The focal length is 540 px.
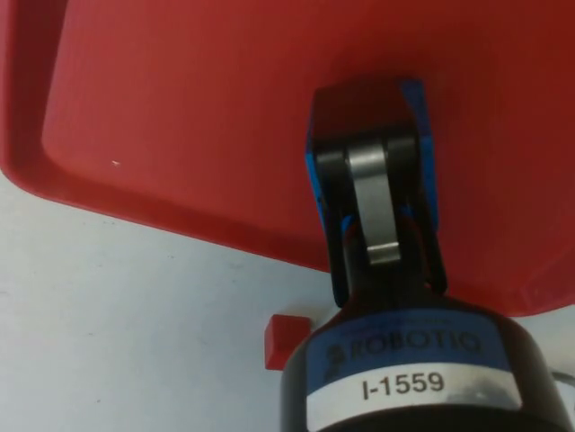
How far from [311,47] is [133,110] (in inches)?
3.53

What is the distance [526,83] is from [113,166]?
209mm

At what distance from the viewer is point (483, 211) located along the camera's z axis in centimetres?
32.9

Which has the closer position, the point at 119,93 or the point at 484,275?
the point at 119,93

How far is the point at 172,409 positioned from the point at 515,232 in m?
0.345

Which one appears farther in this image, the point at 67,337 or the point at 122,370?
the point at 122,370

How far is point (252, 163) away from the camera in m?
0.291

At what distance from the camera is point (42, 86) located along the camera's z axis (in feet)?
0.799

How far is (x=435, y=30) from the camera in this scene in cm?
23.9

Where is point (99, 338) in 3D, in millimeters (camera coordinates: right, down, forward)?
(-144, 85, 416)

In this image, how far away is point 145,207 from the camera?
30.5 cm

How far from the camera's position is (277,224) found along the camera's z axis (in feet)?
1.078

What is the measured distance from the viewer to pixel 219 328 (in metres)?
0.415

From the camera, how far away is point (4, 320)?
1.283 ft

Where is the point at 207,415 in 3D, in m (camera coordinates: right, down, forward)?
(-0.079, 0.182, 0.530)

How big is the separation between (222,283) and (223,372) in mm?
128

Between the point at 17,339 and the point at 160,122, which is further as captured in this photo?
the point at 17,339

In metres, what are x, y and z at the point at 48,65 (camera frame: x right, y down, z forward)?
(-0.104, -0.069, 0.237)

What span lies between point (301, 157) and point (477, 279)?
17.1 cm

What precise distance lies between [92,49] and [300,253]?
0.165 meters

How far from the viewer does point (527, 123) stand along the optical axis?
28.1cm

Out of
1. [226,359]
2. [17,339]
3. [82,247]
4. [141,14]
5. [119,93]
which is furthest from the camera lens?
[226,359]

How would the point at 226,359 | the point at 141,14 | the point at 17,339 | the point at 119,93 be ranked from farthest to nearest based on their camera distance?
1. the point at 226,359
2. the point at 17,339
3. the point at 119,93
4. the point at 141,14
